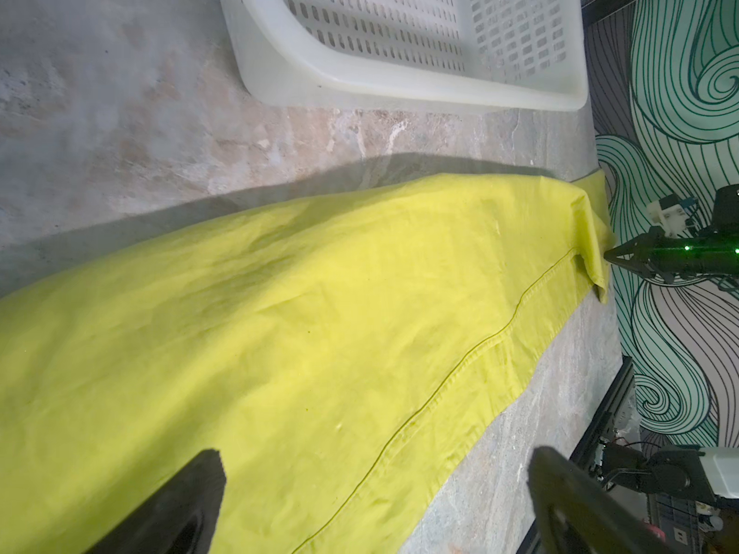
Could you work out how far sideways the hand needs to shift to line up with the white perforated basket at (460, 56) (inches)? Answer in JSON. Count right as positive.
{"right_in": 3.7}

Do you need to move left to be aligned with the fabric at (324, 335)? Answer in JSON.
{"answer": true}

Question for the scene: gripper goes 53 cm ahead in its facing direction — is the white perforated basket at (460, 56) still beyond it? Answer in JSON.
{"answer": false}

